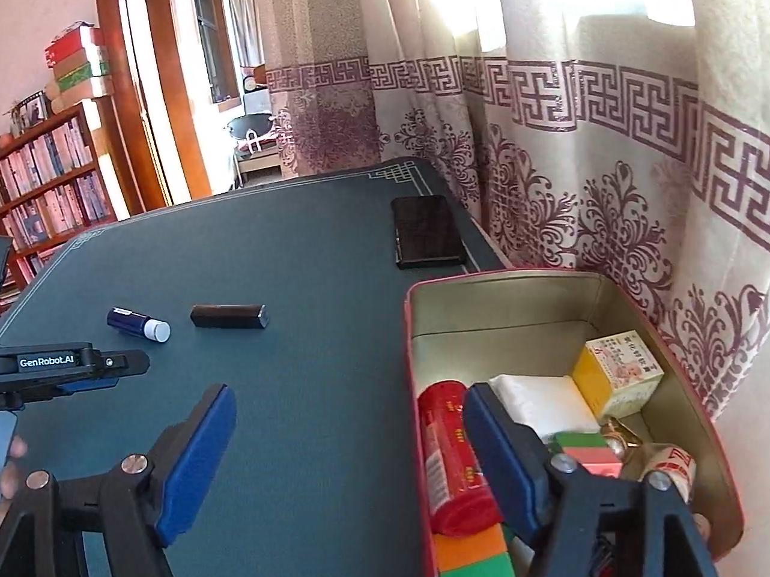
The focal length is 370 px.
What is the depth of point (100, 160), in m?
1.138
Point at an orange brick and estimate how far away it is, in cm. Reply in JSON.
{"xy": [453, 552], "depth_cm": 12.4}
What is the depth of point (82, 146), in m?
1.137
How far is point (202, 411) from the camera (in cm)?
9.4
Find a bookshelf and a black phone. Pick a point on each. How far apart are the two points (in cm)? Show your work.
Bookshelf: pixel (40, 189), depth ≈ 116.1 cm
Black phone: pixel (427, 232), depth ≈ 43.0 cm
Gap in the image plane ≈ 150.5 cm
Depth gap = 116.1 − 43.0 = 73.1 cm
Distance = √(gap in the image plane² + depth gap²) = √(150.5² + 73.1²) = 167.3 cm
